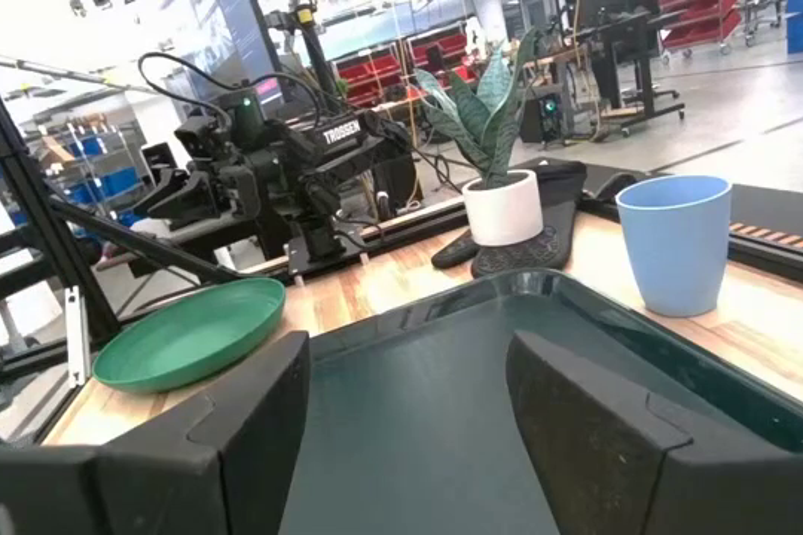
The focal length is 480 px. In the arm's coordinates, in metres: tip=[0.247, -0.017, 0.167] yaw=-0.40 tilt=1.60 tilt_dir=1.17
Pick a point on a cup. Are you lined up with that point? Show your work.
Cup: at (668, 250)
Where the gripper would land if lowered vertically: below the picture
Error right in the picture ~ 0.207 m
Error up in the picture ~ 0.278 m
Picture right, in the arm's axes = (cos(yaw), sin(yaw)) = (cos(-0.40), sin(-0.40)) = (0.921, -0.389)
Picture up, in the arm's axes = (-sin(yaw), cos(yaw)) = (0.389, 0.921)
Move = error right * picture right + error up * picture up = 0.207 * (0.921, -0.389) + 0.278 * (0.389, 0.921) = (0.299, 0.176) m
Goal = tip + move = (0.247, -0.017) + (0.299, 0.176) = (0.546, 0.159) m
Length of the move = sqrt(0.299**2 + 0.176**2) = 0.347 m
Lined up (within 0.02 m)? 0.347 >= 0.02, so no
